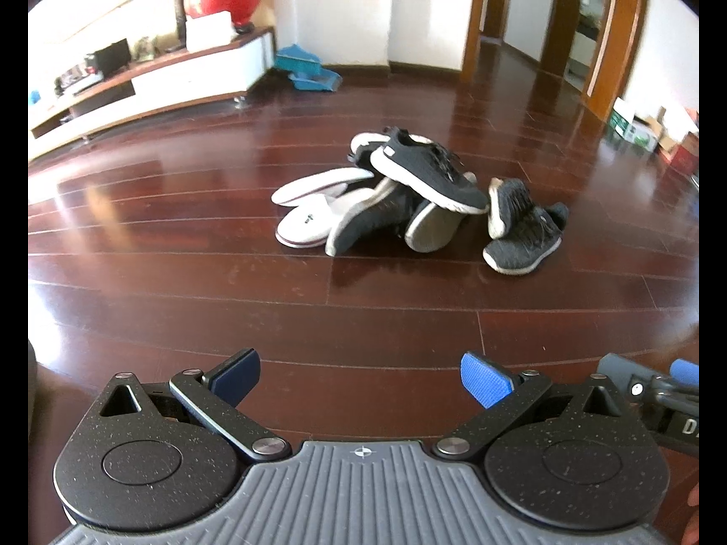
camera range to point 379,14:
1.097 m
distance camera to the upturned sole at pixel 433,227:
0.620 m
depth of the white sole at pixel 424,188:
0.594 m
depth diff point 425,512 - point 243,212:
-0.690 m
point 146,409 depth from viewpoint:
0.067 m
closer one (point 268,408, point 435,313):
point 268,408
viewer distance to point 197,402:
0.075 m
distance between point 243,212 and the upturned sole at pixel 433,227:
0.460 m
